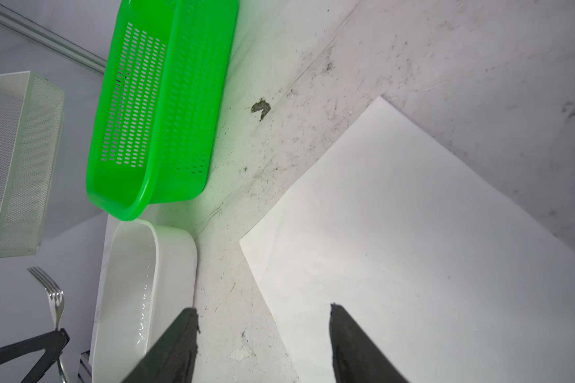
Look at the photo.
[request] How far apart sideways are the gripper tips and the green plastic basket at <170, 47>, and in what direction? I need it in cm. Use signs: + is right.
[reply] -9
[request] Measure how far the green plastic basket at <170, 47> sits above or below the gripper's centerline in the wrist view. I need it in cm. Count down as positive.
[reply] -11
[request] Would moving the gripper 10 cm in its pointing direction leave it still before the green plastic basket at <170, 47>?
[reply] yes
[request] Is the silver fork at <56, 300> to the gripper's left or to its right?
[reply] left
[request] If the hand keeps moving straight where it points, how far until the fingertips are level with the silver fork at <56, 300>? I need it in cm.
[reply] 9
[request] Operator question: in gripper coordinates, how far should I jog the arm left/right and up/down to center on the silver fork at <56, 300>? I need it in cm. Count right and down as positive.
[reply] -21, 11
